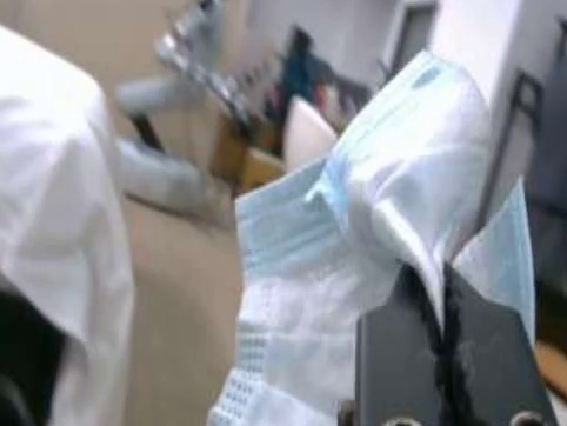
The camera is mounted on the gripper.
(1) Please tell me the depth of pixel (44, 257) as seen from the camera.
A: 134.7 cm
B: 86.1 cm
C: 210.8 cm
Solution: B
(2) Please tell me the depth of pixel (5, 147) as seen from the camera.
A: 87.1 cm
B: 51.1 cm
C: 148.6 cm
Solution: A
(3) Please tell me the depth of pixel (438, 314) as seen from the camera.
A: 5.6 cm
B: 12.3 cm
Solution: B
(4) Please tell me the depth of pixel (219, 339) as seen from the camera.
A: 116.3 cm
B: 61.9 cm
C: 33.0 cm
D: 218.4 cm
Solution: D
(5) Please tell me the depth of pixel (80, 303) as seen from the camera.
A: 196.3 cm
B: 945.4 cm
C: 89.4 cm
D: 430.7 cm
Solution: C
(6) Please tell me the depth of pixel (73, 140) as seen from the camera.
A: 194.0 cm
B: 91.9 cm
Solution: B
